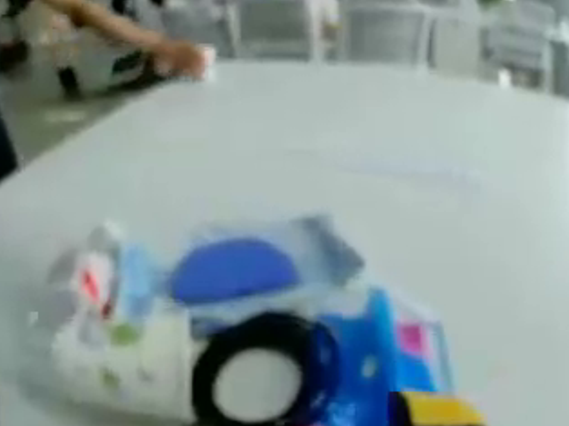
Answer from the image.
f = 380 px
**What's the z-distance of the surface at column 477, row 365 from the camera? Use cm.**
I'd say 25.9 cm.

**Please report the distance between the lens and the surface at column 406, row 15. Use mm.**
Roughly 1499 mm.

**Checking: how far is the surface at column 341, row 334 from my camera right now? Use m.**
Looks like 0.275 m.

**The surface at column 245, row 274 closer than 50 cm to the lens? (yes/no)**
Yes

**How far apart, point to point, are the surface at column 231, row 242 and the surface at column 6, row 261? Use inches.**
Roughly 10.8 in in a straight line.

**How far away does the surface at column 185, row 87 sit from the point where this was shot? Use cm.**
The camera is 90.6 cm from the surface at column 185, row 87.

